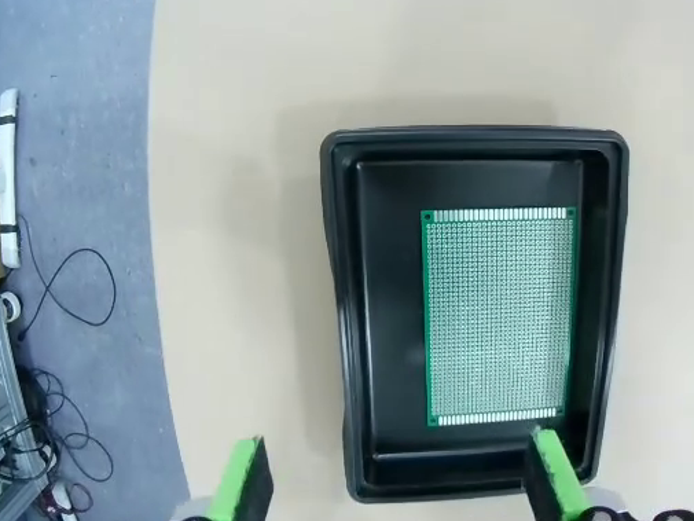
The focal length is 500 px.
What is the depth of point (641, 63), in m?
0.220
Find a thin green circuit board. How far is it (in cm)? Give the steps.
Position in the image: (499, 268)
Opposite edges: (425, 318), (572, 313)
Size in the image = sqrt((572 - 425)^2 + (318 - 313)^2) = 147 px
Actual size: about 7.9 cm
Distance from the camera = focal length * actual size / size in the image = 500 * 7.9 / 147 = 26.9 cm
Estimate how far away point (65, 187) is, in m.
1.044
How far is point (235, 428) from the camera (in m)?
0.269
